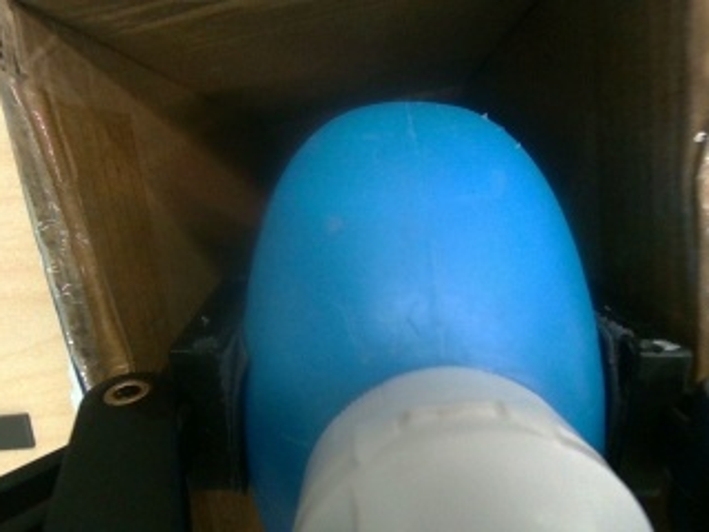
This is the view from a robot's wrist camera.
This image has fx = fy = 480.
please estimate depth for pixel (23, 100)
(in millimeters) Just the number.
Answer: 69
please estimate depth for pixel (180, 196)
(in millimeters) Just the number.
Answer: 114
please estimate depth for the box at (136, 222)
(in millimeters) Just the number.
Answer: 93
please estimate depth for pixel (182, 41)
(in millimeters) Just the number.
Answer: 93
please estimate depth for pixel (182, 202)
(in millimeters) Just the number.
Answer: 115
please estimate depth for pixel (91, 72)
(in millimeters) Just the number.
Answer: 84
